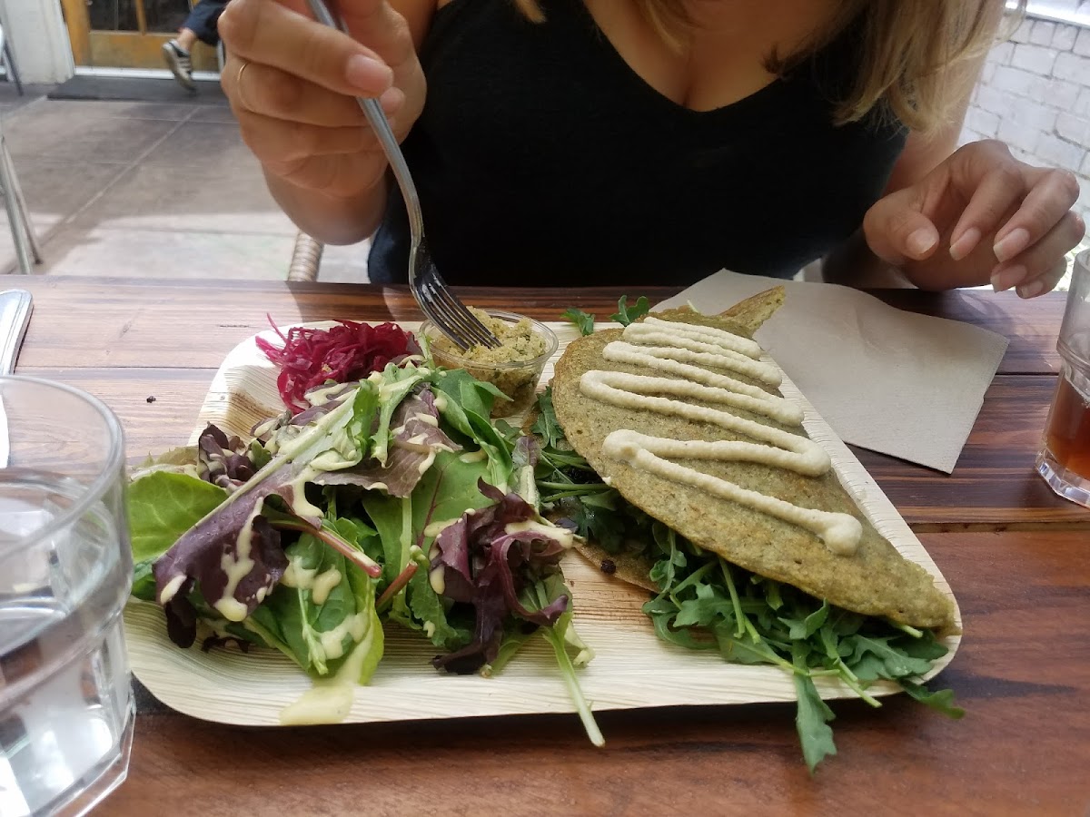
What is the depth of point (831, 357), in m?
0.474
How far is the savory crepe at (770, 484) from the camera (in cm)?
33.8
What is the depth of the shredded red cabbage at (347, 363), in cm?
41.9
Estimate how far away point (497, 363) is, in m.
0.423
